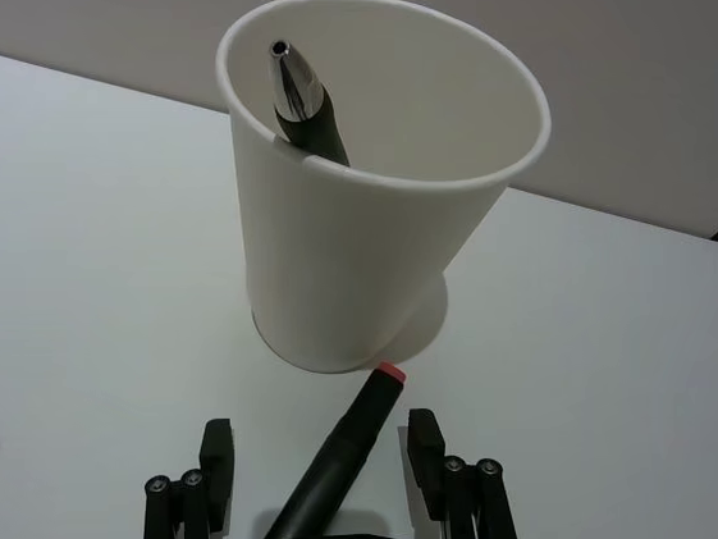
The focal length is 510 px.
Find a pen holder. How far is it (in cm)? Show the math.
Pixel: (352, 247)
Edge pixels: (238, 196), (542, 151)
Apparent span = sqrt((542 - 238)**2 + (196 - 151)**2) = 307 px
Physical span ~ 8.4 cm
Distance = focal length * physical span / apparent span = 510 * 8.4 / 307 = 14.0 cm
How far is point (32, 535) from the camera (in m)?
0.177
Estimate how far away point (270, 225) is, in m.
0.146
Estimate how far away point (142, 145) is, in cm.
28.1
